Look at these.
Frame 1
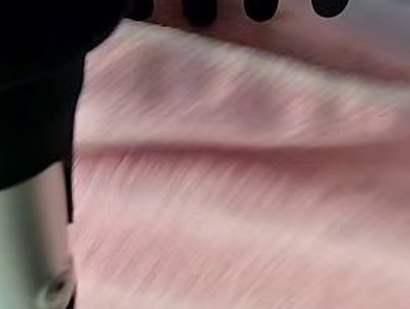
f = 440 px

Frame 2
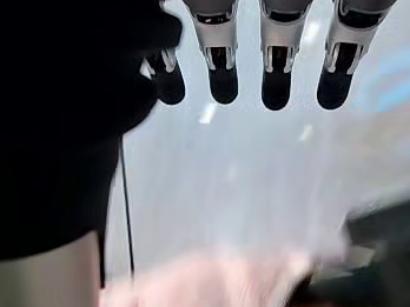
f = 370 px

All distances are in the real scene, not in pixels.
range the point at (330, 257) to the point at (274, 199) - 3 inches
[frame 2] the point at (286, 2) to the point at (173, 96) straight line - 3 inches
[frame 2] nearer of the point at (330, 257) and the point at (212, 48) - The point at (212, 48)
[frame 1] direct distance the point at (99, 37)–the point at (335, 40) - 6 inches
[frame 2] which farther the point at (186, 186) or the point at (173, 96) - The point at (186, 186)
